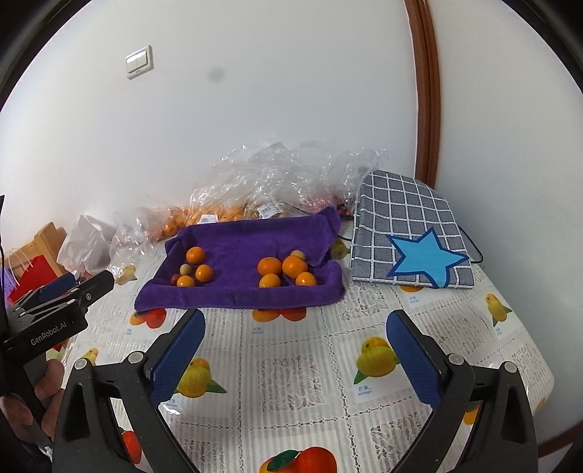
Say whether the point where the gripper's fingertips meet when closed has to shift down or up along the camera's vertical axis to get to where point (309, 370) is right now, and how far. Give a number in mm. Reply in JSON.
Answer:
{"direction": "down", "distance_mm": 120}

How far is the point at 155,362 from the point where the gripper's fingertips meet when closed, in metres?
0.086

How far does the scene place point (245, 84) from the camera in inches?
18.18

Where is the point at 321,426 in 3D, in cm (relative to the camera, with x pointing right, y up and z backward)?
(2.9, -20.1, -19.0)

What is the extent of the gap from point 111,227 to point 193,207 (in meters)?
0.418

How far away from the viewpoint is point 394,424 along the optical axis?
176 mm

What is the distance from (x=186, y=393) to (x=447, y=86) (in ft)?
2.844

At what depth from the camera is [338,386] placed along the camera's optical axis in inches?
9.04

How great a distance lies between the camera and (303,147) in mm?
422

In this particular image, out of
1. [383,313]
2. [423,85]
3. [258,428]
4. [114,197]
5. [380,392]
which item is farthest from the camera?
[114,197]

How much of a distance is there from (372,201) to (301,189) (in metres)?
0.175

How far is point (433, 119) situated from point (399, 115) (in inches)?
4.11

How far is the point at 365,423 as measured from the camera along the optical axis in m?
0.185

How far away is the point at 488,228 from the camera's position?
39.6 cm

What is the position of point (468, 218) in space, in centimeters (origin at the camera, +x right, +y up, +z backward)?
(46.3, 7.8, -46.8)

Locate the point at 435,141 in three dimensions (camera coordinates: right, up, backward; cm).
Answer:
(42.0, 31.9, -52.2)

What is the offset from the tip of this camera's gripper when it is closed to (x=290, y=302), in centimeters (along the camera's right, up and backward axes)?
(-0.9, -4.7, -20.1)

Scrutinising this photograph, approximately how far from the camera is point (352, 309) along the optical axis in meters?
0.324

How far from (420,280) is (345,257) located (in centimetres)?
15.3

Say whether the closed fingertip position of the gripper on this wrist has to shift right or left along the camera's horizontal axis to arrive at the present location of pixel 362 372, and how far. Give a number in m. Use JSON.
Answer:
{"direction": "right", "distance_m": 0.082}

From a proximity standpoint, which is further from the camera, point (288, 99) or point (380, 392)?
point (288, 99)

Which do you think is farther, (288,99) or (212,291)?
(288,99)

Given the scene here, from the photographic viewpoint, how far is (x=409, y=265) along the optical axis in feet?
1.158

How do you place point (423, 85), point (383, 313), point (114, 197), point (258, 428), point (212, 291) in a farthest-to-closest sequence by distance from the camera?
point (114, 197)
point (423, 85)
point (212, 291)
point (383, 313)
point (258, 428)

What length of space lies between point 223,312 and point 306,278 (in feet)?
0.481

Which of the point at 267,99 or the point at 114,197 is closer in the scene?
the point at 267,99

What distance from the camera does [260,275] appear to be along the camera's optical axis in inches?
15.75
